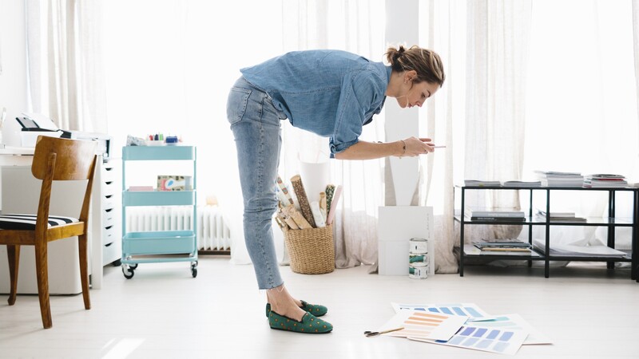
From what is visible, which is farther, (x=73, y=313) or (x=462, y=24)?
(x=462, y=24)

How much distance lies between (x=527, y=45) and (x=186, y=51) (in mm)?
2134

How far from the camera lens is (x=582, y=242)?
315cm

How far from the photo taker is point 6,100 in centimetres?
317

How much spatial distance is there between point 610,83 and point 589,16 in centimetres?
43

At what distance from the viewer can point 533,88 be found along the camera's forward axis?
3219 millimetres

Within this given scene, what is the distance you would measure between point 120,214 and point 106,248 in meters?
0.29

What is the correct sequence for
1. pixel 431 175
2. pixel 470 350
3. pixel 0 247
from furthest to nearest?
pixel 431 175
pixel 0 247
pixel 470 350

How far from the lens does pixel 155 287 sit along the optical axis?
8.75 feet

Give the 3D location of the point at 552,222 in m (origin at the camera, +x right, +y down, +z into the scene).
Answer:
(1.28, 0.24, 2.85)

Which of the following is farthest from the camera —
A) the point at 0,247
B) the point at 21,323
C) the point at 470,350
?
the point at 0,247

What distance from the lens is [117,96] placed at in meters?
3.49

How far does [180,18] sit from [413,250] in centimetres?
209

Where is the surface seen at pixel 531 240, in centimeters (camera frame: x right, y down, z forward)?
(129, 37, 315)

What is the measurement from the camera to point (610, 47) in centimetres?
313

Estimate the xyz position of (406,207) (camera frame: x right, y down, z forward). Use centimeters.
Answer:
(51, 16, 300)

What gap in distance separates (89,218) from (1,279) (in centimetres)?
49

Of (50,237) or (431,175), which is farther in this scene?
(431,175)

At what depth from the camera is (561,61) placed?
125 inches

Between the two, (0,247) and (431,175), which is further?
(431,175)

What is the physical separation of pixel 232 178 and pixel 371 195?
907mm

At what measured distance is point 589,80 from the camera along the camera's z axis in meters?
3.16

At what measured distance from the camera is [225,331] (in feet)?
6.39
